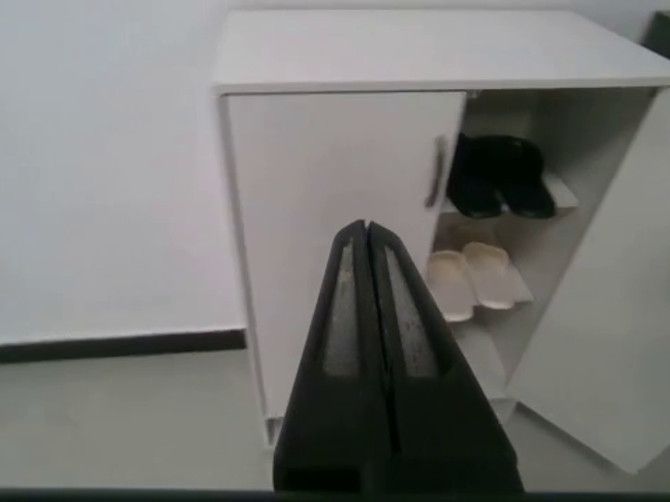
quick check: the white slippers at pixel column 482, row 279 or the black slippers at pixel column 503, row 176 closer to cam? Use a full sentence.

Of the two, the white slippers at pixel column 482, row 279 and the black slippers at pixel column 503, row 176, the one nearest the camera is the black slippers.

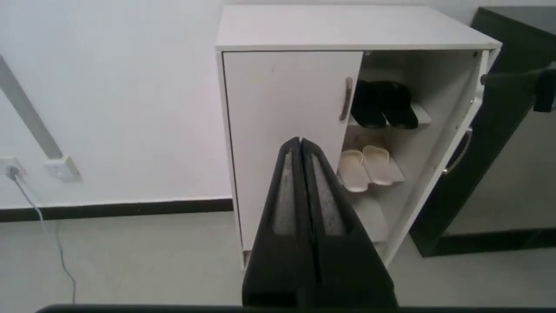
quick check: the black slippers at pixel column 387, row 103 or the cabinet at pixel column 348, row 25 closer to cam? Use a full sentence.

Of the two, the black slippers at pixel column 387, row 103 and the cabinet at pixel column 348, row 25, the one nearest the camera is the cabinet.

